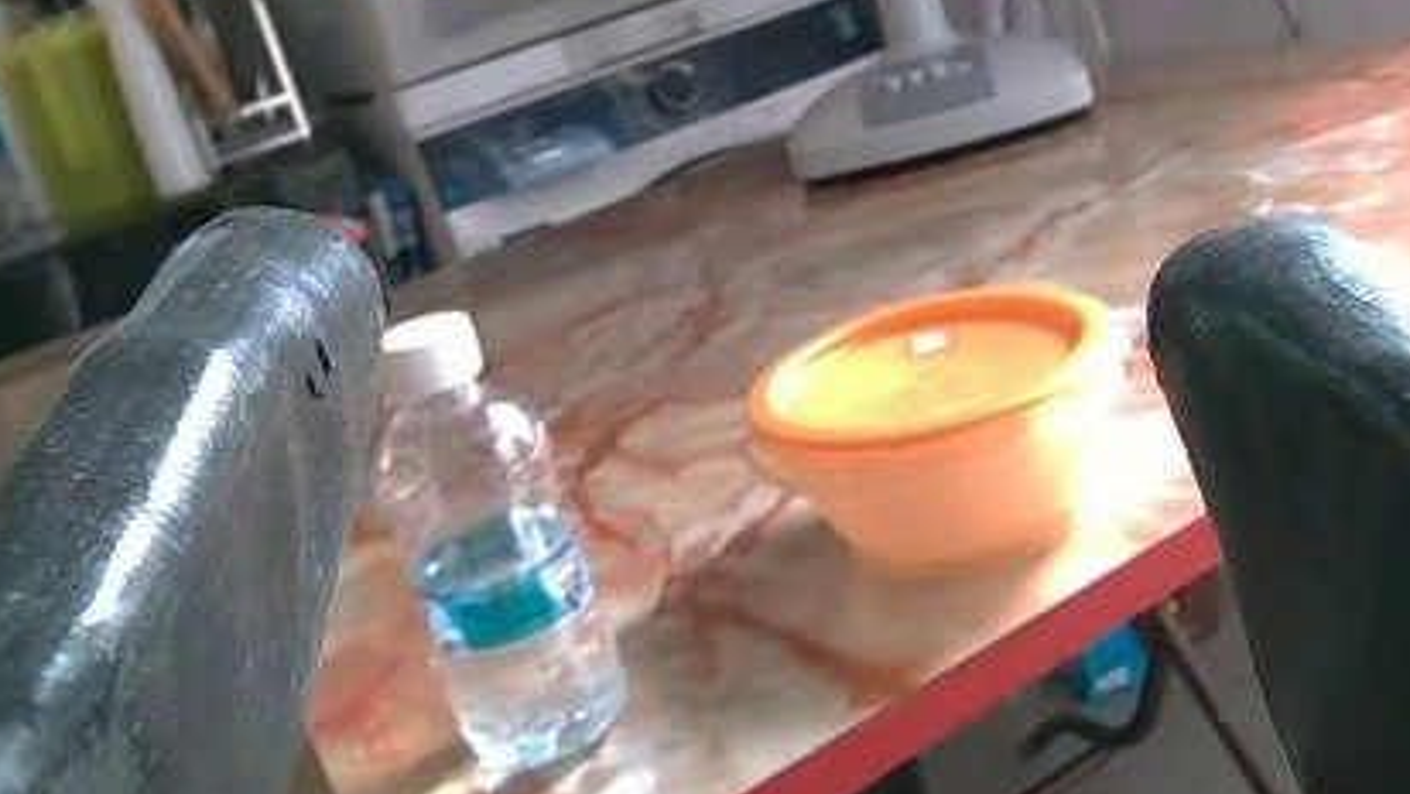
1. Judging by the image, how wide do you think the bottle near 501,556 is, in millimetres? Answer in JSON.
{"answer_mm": 52}
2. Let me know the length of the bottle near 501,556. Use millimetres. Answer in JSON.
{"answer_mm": 144}
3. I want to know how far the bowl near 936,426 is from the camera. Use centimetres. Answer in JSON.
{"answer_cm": 42.8}
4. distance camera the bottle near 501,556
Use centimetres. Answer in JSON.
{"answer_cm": 41.4}
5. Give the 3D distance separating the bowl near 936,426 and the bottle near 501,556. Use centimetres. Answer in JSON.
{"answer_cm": 13.9}
